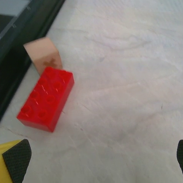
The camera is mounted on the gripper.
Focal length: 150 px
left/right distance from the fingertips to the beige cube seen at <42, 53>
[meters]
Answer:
0.066 meters to the left
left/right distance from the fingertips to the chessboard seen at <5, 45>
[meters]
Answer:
0.100 meters to the left
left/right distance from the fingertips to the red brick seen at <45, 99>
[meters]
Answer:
0.055 meters to the left
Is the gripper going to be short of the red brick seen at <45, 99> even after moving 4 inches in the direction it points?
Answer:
no
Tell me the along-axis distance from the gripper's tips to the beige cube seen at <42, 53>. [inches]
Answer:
3.8 inches
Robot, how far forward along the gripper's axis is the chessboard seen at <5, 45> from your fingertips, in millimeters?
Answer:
90 millimeters
